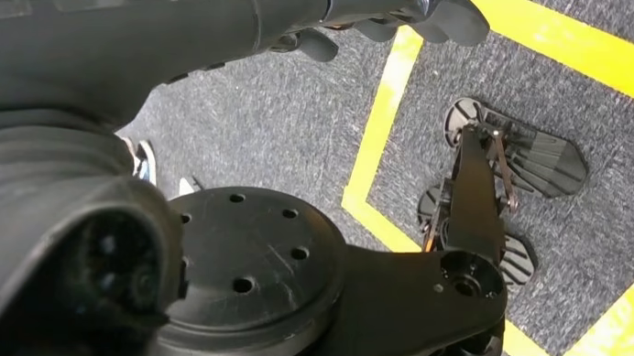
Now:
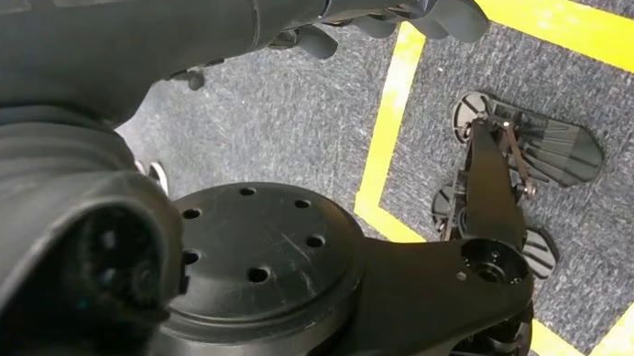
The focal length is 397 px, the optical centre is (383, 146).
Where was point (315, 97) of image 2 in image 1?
[310, 89]
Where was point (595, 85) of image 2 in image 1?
[584, 101]
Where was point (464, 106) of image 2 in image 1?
[456, 111]
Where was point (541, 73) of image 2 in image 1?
[533, 85]
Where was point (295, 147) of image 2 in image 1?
[286, 137]
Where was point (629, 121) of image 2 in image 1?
[615, 139]
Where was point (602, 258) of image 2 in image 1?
[579, 269]
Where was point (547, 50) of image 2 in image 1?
[541, 63]
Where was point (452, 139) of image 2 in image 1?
[442, 142]
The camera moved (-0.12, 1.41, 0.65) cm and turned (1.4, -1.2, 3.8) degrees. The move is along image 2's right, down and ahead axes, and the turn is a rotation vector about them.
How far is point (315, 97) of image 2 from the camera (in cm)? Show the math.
In image 1: (310, 89)
Lens distortion: small
With the camera's turn undone = (310, 89) rotated by (-1.4, 1.2, -3.8) degrees = (316, 104)
Parallax in y = 104 - 97 = 7 px, too small to triangulate
Estimated depth ≈ 87.8 cm
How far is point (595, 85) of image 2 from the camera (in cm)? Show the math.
In image 1: (584, 101)
Lens distortion: small
With the camera's turn undone = (584, 101) rotated by (-1.4, 1.2, -3.8) degrees = (591, 97)
Parallax in y = 97 - 85 = 12 px
Pixels from centre = 97 - 146 = -49 px
Depth = (focal length · move down - pixels from centre · move ahead) / parallax = (397 · 1.41 - (-49) · 0.65) / 12 = (559.77 - (-31.85)) / 12 = 591.62 / 12 = 49.3 cm
